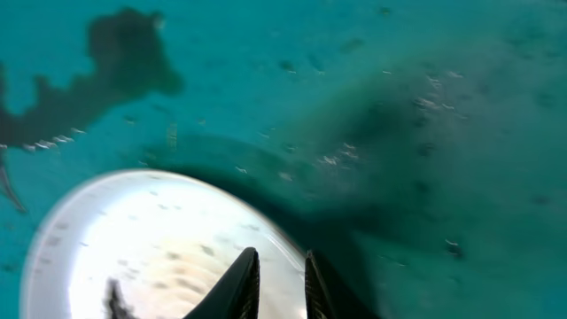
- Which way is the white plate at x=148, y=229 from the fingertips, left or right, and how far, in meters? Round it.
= left: 0.06
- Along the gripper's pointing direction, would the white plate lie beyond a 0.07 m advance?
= no
